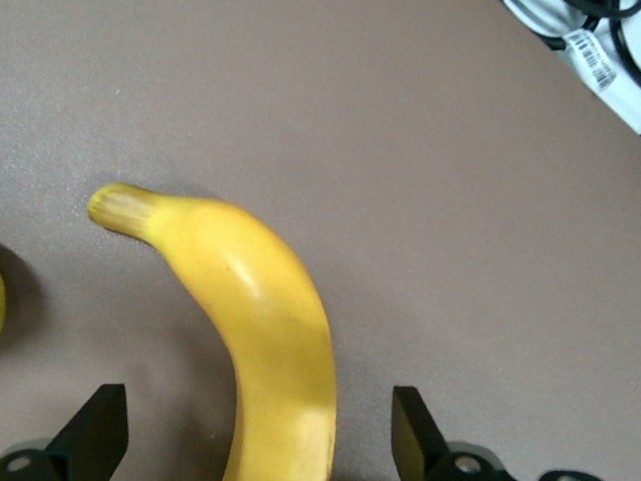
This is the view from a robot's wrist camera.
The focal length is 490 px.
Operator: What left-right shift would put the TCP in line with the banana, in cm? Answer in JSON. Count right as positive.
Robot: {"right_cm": -0.5}
